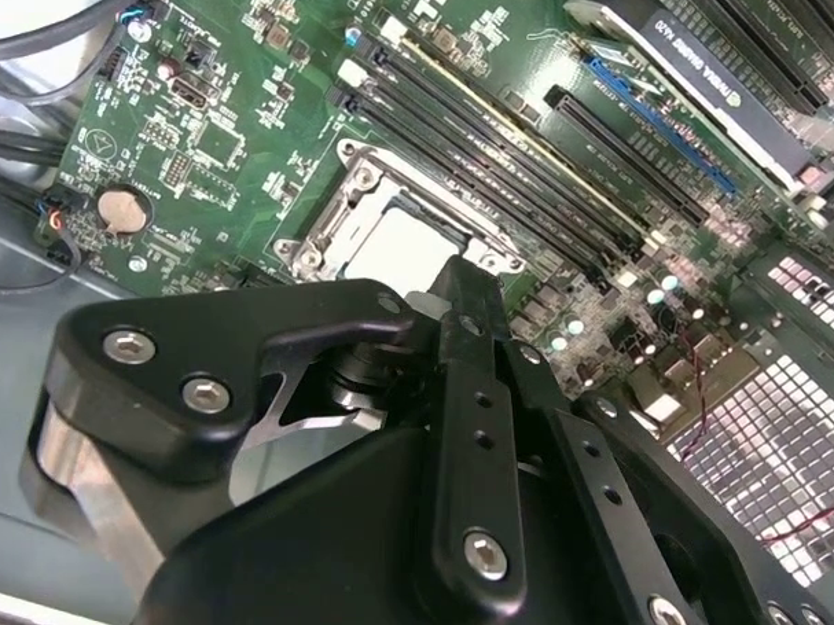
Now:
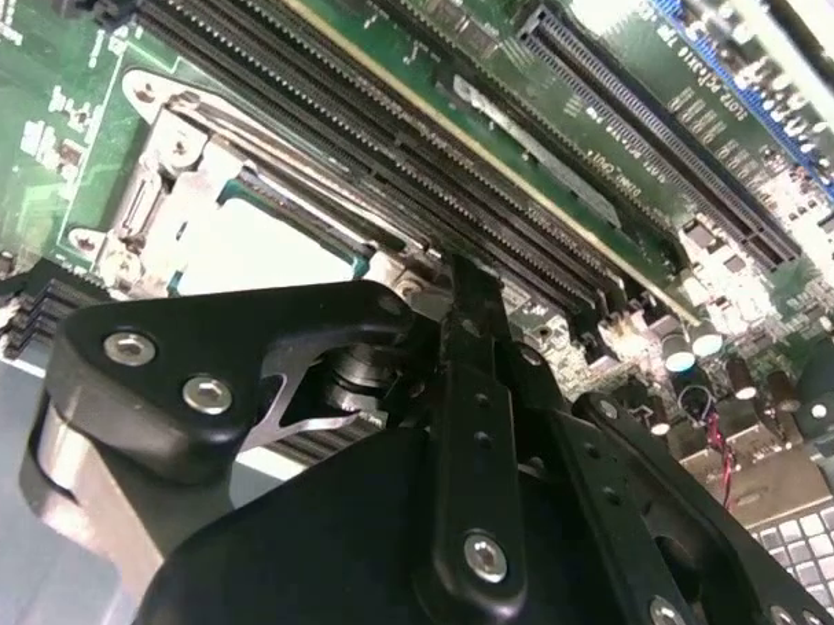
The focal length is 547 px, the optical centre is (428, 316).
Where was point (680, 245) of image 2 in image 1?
[644, 220]
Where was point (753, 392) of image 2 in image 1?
[702, 313]
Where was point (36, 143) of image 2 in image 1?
[271, 185]
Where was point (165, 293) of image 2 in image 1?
[333, 277]
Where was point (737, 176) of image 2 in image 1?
[668, 176]
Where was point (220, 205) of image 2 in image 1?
[383, 214]
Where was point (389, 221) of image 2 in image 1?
[480, 217]
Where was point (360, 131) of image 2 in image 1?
[469, 163]
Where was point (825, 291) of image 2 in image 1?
[729, 244]
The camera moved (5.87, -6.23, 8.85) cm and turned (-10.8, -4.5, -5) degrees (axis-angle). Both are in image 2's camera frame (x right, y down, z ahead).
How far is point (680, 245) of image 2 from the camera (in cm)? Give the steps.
Match in image 1: (644, 220)
Lens distortion: small
Without the rotation = (644, 220) rotated by (10.8, 4.5, 5) degrees = (721, 126)
Disparity in y = 126 - 245 = -119 px
Pixels from centre = 126 - 316 = -190 px
Depth = (focal length * move down - pixels from centre * move ahead) / disparity = (547 * (-6.23) - (-190) * 8.85) / (-119) = (-3407.81 - (-1681.5)) / (-119) = -1726.31 / (-119) = 14.5 cm
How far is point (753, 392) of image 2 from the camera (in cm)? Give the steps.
Match in image 1: (702, 313)
Lens distortion: small
Without the rotation = (702, 313) rotated by (10.8, 4.5, 5) degrees = (767, 234)
Disparity in y = 234 - 392 = -158 px
Pixels from centre = 234 - 316 = -82 px
Depth = (focal length * move down - pixels from centre * move ahead) / disparity = (547 * (-6.23) - (-82) * 8.85) / (-158) = (-3407.81 - (-725.7)) / (-158) = -2682.11 / (-158) = 17.0 cm
